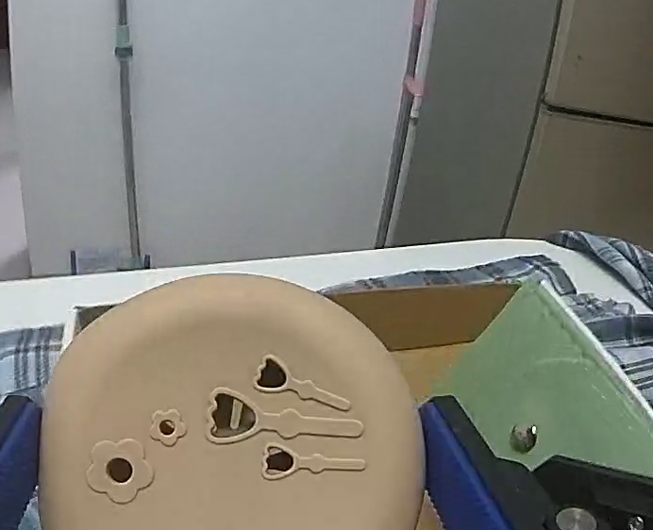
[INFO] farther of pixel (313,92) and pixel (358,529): pixel (313,92)
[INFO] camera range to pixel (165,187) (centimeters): 133.5
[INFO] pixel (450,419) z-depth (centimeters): 11.1
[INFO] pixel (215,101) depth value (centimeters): 125.4
